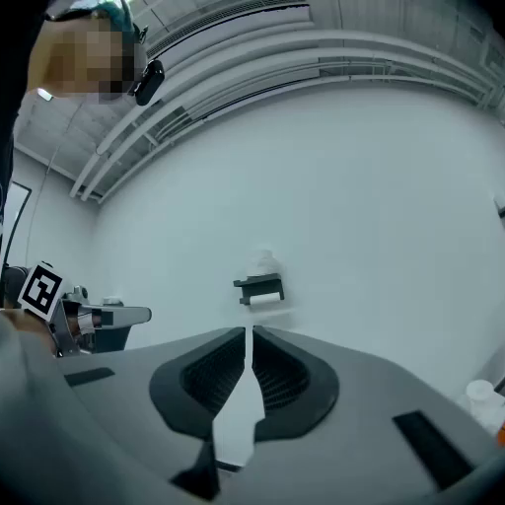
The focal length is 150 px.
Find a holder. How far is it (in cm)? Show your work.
Pixel: (257, 289)
Edge pixels: (241, 292), (282, 285)
Apparent size = sqrt((282 - 241)^2 + (292 - 285)^2) = 42 px
Physical size: about 16.8 cm
Distance = focal length * physical size / apparent size = 150 * 16.8 / 42 = 60.0 cm
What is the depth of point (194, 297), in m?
0.675
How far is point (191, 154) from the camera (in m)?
1.013
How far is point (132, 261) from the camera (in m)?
0.911
